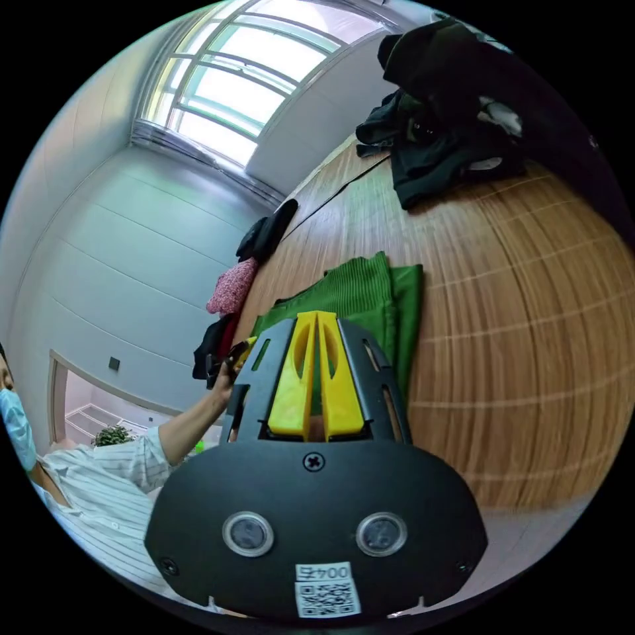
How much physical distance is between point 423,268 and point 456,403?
7.47 inches

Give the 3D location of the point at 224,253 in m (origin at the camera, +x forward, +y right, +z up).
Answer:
(2.045, -1.188, 0.885)

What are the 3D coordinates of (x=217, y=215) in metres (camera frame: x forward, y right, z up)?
(2.015, -1.369, 1.441)

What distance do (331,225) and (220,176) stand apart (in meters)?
2.75

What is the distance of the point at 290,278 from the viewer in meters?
0.63

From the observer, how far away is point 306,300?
0.45m

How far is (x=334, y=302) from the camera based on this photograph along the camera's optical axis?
346 millimetres

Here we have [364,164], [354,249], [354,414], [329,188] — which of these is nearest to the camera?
[354,414]

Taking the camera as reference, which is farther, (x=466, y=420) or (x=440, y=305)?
(x=440, y=305)

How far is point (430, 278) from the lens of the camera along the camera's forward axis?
0.23 metres

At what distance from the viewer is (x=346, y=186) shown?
1.910 feet

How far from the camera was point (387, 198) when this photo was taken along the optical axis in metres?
0.37

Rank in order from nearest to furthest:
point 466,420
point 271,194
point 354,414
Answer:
1. point 354,414
2. point 466,420
3. point 271,194

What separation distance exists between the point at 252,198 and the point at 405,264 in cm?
296.1

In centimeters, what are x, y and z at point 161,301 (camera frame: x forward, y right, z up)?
(149.9, -163.5, 22.7)

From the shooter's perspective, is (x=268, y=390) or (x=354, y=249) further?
(x=354, y=249)

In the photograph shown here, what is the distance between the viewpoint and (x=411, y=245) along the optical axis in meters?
0.27

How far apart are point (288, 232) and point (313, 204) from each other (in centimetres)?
21.5

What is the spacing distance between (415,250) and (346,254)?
0.597 feet

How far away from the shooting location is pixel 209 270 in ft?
6.22

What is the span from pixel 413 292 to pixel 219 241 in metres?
2.47

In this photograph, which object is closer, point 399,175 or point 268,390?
point 268,390

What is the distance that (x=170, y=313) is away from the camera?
155.6 centimetres
